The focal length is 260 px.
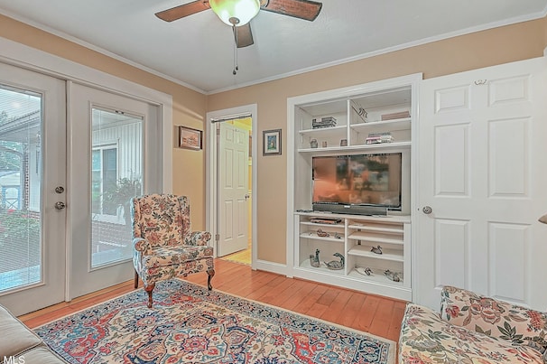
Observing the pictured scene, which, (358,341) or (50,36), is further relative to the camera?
(50,36)

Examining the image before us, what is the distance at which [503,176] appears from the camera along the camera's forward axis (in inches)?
82.2

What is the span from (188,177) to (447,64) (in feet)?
10.4

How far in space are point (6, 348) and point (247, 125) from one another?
4.24 m

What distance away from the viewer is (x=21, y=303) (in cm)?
213

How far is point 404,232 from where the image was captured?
8.37ft

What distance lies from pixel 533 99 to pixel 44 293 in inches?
169

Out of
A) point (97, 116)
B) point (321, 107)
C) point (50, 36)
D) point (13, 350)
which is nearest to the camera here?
point (13, 350)

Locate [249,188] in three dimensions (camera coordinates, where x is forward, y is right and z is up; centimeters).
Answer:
(488, -45, -12)

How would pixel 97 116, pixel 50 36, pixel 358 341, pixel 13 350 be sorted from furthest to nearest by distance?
1. pixel 97 116
2. pixel 50 36
3. pixel 358 341
4. pixel 13 350

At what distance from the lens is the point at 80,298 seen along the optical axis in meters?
2.46

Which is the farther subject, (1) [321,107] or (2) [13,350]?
(1) [321,107]

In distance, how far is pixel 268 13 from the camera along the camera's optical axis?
2.05 metres

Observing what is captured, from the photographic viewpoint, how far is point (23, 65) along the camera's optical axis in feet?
6.96

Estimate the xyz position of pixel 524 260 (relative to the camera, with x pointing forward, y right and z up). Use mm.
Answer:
(2002, 1882, -590)

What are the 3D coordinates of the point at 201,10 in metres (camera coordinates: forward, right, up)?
(1.64, -0.45, 1.08)

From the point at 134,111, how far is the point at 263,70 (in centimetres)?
158

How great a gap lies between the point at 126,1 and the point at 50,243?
7.06ft

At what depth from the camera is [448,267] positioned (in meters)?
2.26

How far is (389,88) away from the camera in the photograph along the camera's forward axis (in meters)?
2.64

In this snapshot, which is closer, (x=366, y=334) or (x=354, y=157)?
(x=366, y=334)

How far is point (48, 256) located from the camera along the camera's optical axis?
2306 millimetres

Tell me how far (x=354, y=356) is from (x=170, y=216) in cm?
221
